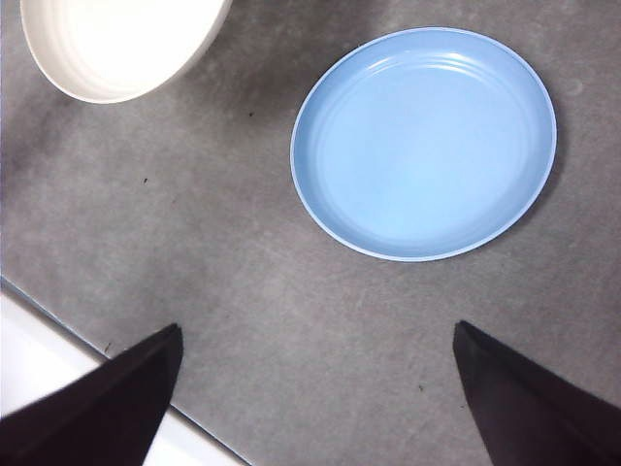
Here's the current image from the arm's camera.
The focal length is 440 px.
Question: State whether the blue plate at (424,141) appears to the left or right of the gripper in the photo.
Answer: Right

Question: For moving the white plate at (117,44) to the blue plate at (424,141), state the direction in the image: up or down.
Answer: Down

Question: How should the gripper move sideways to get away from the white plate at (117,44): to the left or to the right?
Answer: Right

